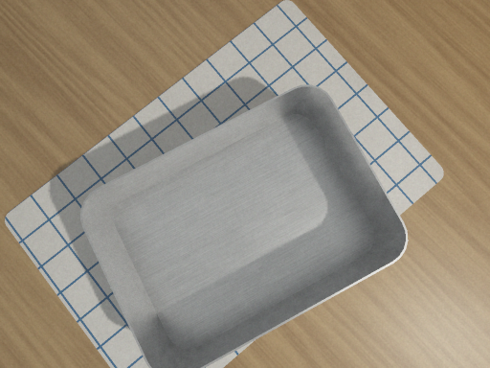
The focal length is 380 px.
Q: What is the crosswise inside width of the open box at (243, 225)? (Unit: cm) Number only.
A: 17.9
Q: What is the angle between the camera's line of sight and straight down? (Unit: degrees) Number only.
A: 7
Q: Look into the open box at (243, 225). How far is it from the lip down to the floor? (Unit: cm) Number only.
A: 8.2
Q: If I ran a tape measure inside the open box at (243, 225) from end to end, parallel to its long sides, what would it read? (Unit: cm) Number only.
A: 25.2
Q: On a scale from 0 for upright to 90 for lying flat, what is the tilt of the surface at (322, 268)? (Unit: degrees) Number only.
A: 90
